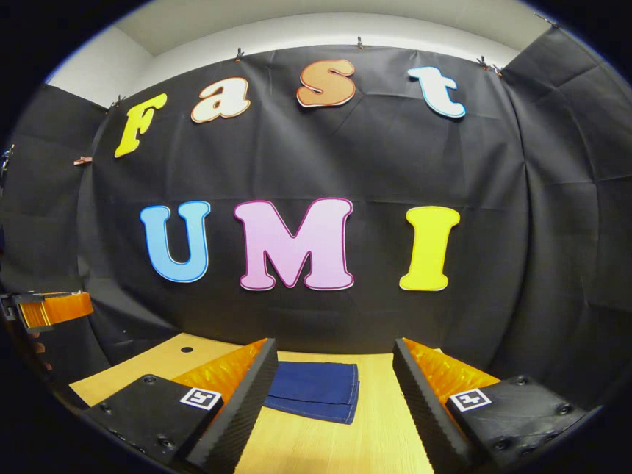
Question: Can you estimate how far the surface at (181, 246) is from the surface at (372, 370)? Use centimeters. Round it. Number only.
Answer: 82

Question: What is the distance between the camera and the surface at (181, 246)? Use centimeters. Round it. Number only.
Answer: 76

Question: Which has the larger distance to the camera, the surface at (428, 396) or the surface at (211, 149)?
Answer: surface at (211, 149)

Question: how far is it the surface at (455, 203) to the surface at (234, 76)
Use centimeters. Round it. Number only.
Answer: 100

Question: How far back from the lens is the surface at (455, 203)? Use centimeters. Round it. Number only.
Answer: 64

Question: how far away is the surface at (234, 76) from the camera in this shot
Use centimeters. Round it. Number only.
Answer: 70

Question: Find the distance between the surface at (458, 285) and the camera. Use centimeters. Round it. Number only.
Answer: 66

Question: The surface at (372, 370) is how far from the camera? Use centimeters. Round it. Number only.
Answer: 64

